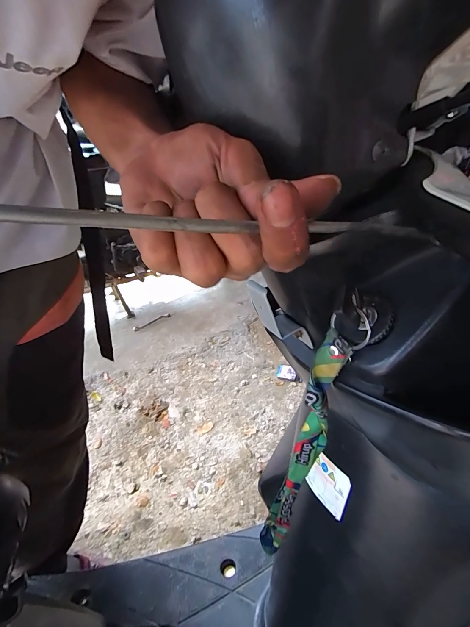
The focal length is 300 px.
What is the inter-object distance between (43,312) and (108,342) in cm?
16.7

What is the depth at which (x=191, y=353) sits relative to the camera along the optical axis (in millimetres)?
1237

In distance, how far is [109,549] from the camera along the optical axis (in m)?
0.716

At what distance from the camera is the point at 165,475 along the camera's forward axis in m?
0.874

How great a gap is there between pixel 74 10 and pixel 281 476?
61.6 cm

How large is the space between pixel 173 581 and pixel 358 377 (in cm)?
56.5

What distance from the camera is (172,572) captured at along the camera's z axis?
1.744 ft

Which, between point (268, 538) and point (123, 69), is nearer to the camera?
point (123, 69)

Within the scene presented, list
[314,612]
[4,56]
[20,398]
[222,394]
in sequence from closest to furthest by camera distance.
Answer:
[4,56] < [314,612] < [20,398] < [222,394]

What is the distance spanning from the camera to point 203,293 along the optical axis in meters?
1.590

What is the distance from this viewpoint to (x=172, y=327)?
1354 mm

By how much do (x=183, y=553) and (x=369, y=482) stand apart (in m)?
0.454

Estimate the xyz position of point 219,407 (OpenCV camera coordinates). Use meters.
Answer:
(-0.057, 0.334, 1.059)

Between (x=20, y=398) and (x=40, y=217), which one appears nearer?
(x=40, y=217)

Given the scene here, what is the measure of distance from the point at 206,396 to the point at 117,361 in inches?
15.51

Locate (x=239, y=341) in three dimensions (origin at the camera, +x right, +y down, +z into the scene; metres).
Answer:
(0.021, 0.121, 1.302)

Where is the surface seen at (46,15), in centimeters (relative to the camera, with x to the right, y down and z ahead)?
(-9.8, -15.5, 15.5)

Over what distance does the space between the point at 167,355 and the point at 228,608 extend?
2.776 ft

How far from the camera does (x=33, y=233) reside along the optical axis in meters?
0.349

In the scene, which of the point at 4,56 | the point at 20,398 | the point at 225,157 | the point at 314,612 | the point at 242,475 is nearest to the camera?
the point at 225,157

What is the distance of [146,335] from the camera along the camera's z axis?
1326mm

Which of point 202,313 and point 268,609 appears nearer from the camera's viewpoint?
point 268,609

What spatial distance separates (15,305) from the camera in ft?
1.214
